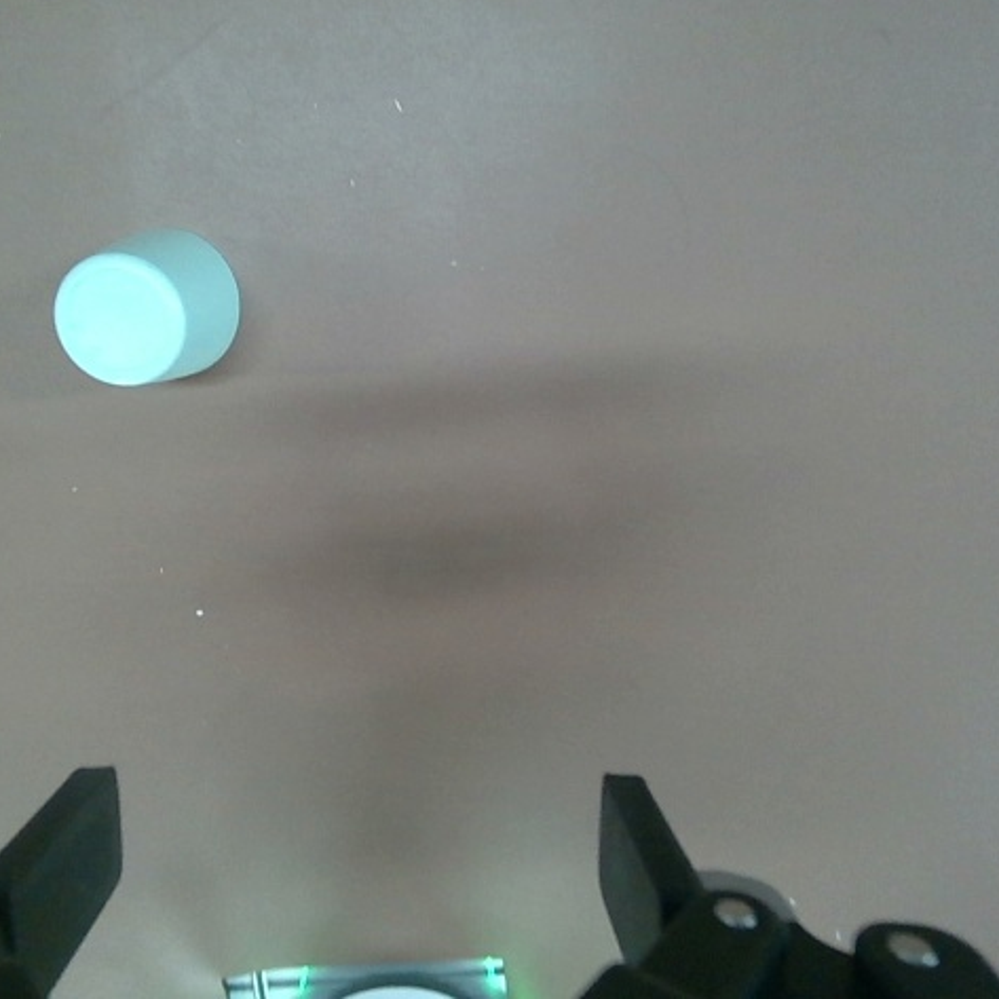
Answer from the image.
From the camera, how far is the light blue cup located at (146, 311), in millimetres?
345mm
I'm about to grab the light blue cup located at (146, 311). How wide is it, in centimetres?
6.2cm
